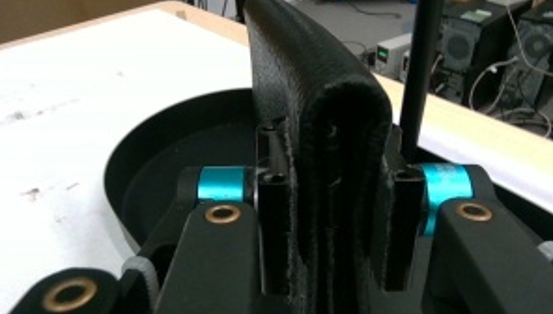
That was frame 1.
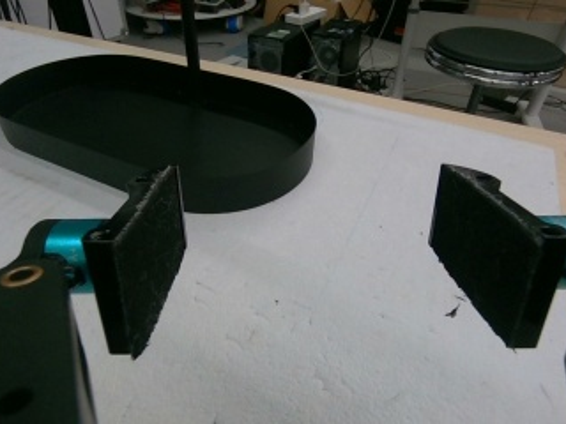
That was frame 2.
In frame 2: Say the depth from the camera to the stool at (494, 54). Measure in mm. Somewhere near 901 millimeters.
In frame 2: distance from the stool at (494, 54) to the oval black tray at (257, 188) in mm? roughly 901 millimeters
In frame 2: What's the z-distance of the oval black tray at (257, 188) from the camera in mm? Looks like 251 millimeters.
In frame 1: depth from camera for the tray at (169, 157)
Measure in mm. The camera is 290 millimeters from the tray at (169, 157).
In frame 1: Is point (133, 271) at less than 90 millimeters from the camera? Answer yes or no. Yes
